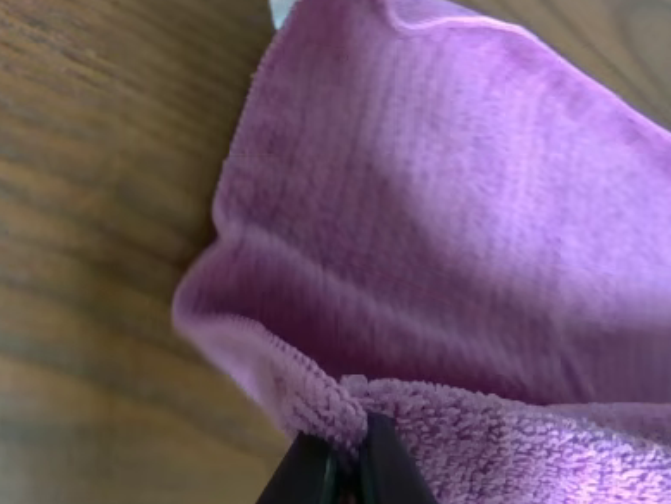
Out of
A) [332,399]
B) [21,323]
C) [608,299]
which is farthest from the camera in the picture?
[608,299]

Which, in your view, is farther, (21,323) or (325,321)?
(325,321)

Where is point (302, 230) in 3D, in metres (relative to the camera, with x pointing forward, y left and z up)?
(0.185, 0.011, 0.007)

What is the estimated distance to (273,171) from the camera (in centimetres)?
18.3

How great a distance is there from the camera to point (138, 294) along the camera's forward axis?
6.40 inches

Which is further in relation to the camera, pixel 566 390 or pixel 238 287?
pixel 566 390

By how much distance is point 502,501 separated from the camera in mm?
148

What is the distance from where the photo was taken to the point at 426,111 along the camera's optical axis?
0.695 ft

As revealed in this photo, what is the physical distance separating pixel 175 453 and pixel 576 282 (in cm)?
18.0

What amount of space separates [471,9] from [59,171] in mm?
166

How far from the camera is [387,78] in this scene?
204mm

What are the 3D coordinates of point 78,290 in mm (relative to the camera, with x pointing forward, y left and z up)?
(155, 71, -11)

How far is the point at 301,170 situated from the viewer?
0.615 ft

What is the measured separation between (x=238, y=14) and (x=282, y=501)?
0.534 feet

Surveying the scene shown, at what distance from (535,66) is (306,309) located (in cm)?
14.8

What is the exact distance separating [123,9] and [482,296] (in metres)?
0.159

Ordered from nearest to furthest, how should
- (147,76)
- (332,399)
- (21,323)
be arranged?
(332,399), (21,323), (147,76)

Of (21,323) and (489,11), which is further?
(489,11)

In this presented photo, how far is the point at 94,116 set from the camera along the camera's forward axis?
160 millimetres

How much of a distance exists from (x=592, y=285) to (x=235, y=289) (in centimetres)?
16.8

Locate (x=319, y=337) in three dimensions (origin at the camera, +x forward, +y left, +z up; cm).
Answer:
(18.1, 0.5, -2.7)

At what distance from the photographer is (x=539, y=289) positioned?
23.4cm

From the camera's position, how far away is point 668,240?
283mm
